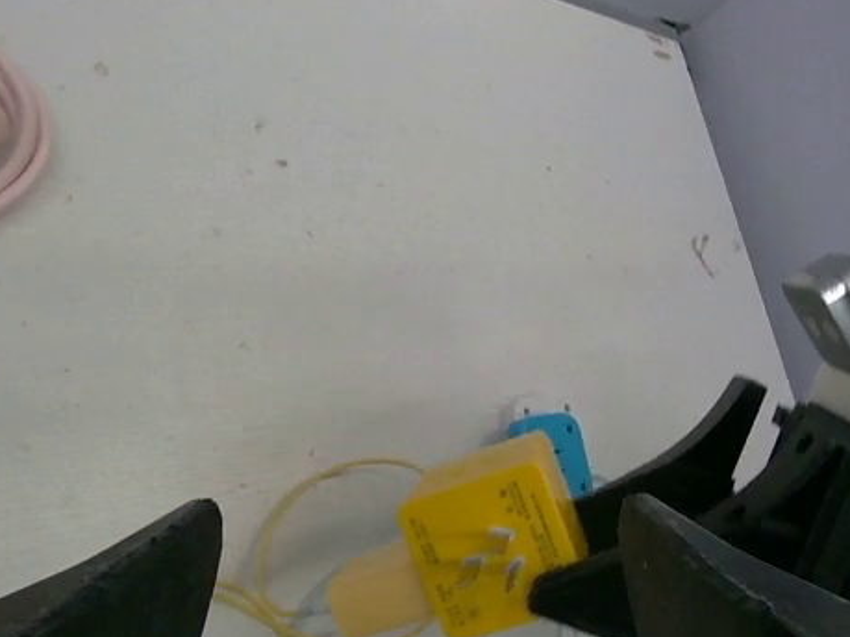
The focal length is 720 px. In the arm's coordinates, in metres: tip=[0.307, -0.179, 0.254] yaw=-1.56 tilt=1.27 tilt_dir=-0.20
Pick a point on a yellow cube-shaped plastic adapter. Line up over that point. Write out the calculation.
Yellow cube-shaped plastic adapter: at (489, 519)
Where the gripper would land: (144, 588)
Gap right in the image ≈ 0.088 m
Gap up in the image ≈ 0.019 m
Image right, in the arm's axes = (cos(yaw), sin(yaw)) = (cos(-1.56), sin(-1.56)) = (0.011, -1.000)
Image up, in the arm's axes = (-sin(yaw), cos(yaw)) = (1.000, 0.011)
Move = gap right * image right + gap up * image up = 0.088 * (0.011, -1.000) + 0.019 * (1.000, 0.011) = (0.020, -0.088) m
Goal = tip + move = (0.307, -0.179) + (0.020, -0.088) = (0.327, -0.267) m
Length of the move = sqrt(0.020^2 + (-0.088)^2) = 0.090 m
Lined up already (within 0.02 m)? 0.090 >= 0.02, so no
